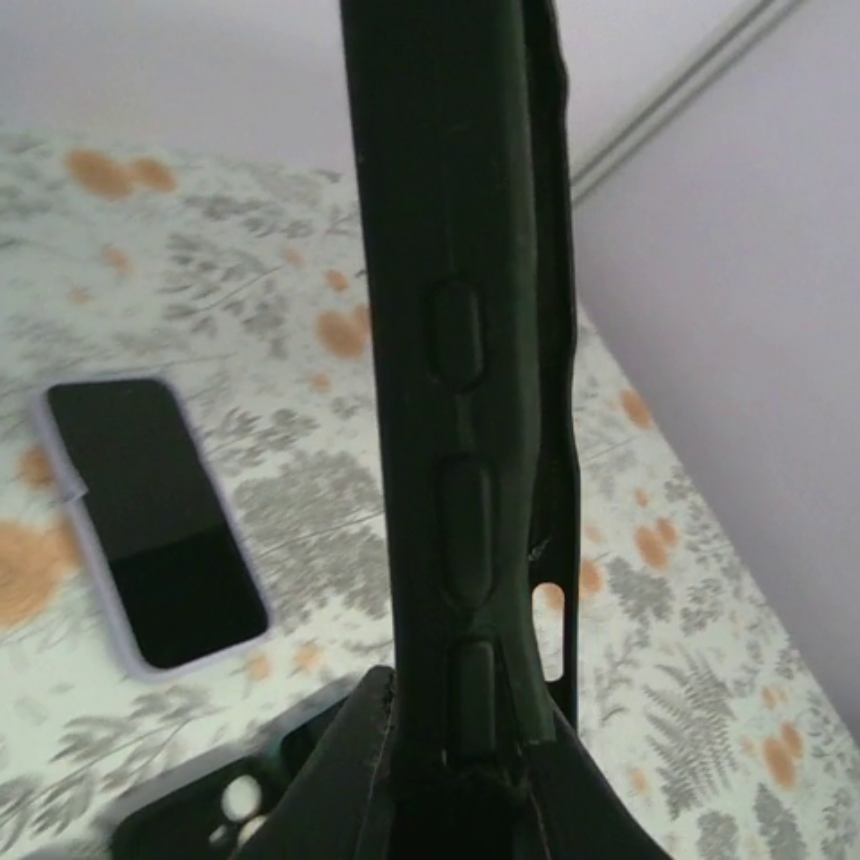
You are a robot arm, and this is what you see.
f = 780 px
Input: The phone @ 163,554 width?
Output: roughly 7.2 centimeters
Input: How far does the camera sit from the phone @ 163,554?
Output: Around 35.5 centimeters.
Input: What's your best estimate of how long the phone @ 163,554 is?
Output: Maybe 14.7 centimeters.
